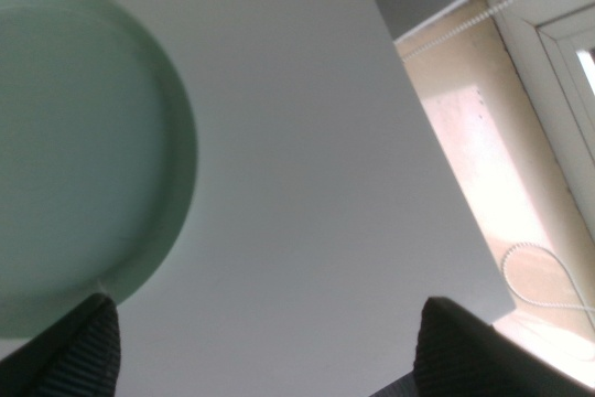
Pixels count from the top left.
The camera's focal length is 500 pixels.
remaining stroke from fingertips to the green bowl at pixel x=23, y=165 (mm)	175
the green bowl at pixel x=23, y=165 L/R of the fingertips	left
